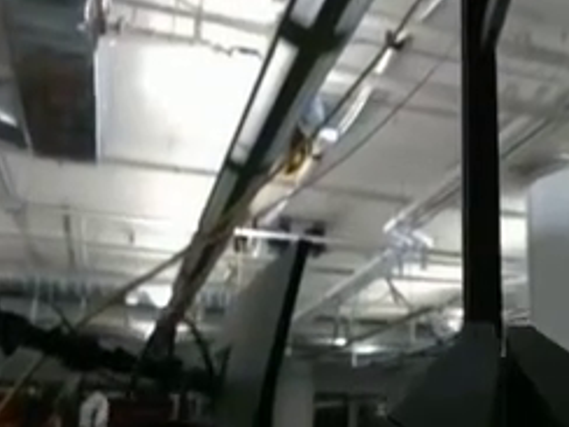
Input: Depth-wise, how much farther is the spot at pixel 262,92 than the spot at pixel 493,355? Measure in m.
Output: 2.43
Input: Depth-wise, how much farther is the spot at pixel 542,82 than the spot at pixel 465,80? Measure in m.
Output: 2.42
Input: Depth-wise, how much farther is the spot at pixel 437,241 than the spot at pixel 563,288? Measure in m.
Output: 1.00
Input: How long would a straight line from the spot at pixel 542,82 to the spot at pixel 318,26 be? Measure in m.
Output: 1.56
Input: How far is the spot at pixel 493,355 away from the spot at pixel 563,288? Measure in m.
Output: 3.94
